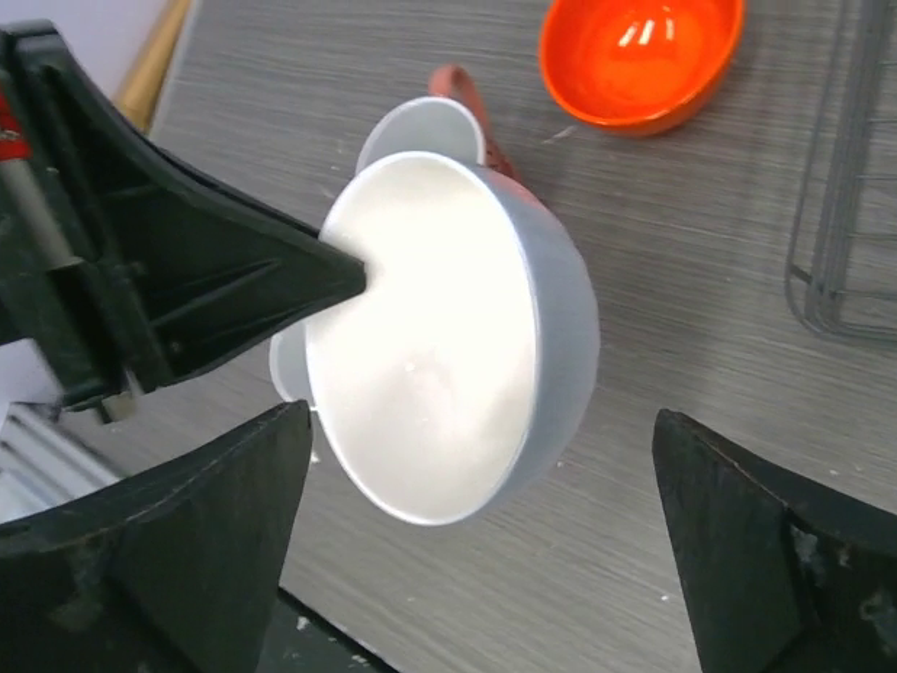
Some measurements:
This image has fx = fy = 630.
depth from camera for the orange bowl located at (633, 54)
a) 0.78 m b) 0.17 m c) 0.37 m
c
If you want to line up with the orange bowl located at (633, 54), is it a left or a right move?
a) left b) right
b
